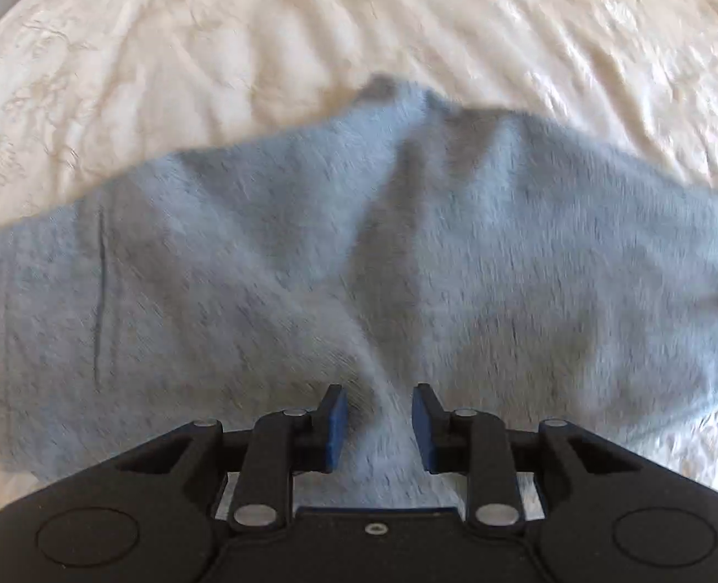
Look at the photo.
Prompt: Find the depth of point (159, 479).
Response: The depth is 0.065 m.

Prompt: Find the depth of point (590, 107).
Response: The depth is 0.293 m.

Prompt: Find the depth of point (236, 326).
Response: The depth is 0.197 m.

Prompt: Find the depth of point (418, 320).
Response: The depth is 0.206 m.

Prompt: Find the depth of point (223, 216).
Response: The depth is 0.220 m.

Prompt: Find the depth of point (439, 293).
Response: The depth is 0.211 m.

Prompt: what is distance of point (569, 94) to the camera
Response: Its depth is about 0.292 m.

